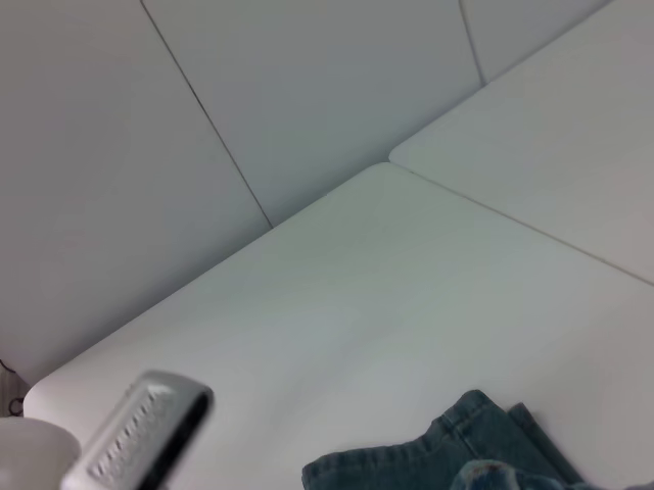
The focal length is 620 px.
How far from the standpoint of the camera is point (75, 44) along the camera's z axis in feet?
2.322

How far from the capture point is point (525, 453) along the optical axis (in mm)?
443

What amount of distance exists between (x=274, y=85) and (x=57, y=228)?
1.085 feet

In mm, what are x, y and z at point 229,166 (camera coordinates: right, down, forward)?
(-142, -109, 846)

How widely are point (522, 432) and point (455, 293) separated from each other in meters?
0.187

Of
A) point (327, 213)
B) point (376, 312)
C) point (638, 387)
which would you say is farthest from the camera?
point (327, 213)

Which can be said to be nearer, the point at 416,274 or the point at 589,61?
the point at 416,274

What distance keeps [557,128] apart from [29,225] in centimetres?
66.3

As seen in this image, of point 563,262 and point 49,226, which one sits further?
point 49,226

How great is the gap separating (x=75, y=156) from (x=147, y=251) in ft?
0.517

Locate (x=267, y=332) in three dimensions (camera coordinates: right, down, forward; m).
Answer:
(-0.075, 0.098, 0.700)

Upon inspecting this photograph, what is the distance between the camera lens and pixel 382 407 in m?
0.545

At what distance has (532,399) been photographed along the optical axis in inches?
19.23

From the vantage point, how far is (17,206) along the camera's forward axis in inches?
29.46

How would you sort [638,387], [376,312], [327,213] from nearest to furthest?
1. [638,387]
2. [376,312]
3. [327,213]

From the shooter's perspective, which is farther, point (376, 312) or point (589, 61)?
point (589, 61)

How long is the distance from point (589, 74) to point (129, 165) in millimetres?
627

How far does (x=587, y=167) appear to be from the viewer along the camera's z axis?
2.273ft

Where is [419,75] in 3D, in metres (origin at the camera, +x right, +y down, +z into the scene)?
(0.125, -0.251, 0.909)

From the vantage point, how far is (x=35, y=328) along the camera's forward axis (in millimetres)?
813

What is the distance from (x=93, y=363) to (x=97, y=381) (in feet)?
0.136

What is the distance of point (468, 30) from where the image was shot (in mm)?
912

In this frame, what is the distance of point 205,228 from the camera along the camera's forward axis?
86.7 cm
